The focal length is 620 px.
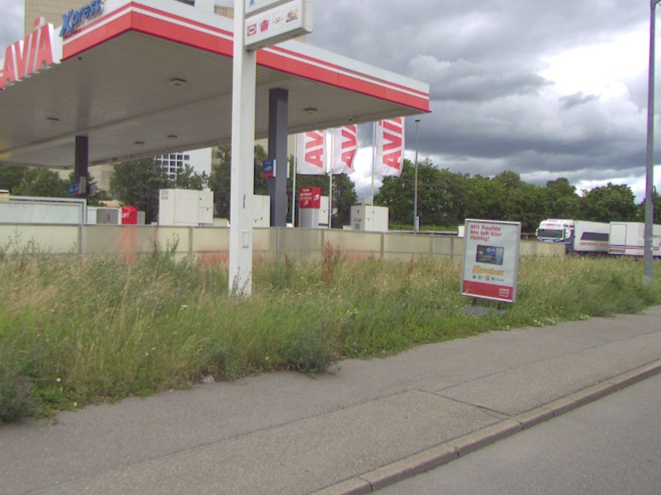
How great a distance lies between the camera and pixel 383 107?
19444 mm

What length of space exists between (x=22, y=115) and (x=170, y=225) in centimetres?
1093

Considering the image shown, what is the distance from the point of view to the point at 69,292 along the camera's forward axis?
20.8 ft

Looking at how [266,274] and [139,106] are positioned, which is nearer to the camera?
[266,274]

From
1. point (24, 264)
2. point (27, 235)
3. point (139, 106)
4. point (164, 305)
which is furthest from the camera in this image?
point (139, 106)

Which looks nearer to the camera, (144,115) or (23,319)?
(23,319)

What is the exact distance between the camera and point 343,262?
1334 centimetres

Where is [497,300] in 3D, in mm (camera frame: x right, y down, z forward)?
(2868, 890, 11595)

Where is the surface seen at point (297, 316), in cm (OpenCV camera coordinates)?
(-39, 77, 723)

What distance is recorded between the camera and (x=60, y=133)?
22689 millimetres

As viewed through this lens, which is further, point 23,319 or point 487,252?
point 487,252

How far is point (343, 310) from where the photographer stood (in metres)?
7.70

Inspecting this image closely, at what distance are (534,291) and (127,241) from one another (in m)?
7.57

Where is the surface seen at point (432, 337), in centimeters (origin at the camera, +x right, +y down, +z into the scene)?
(129, 113, 846)

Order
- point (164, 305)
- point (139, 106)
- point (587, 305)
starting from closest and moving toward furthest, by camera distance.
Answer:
1. point (164, 305)
2. point (587, 305)
3. point (139, 106)

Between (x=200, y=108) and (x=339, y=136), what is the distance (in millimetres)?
21501

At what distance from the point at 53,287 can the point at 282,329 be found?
2.66 meters

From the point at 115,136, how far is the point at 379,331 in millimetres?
18795

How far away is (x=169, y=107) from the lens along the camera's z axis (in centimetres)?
1834

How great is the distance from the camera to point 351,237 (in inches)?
654

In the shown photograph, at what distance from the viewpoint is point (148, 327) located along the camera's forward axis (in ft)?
20.2

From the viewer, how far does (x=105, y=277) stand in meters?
7.85

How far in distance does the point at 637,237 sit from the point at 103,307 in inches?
2655
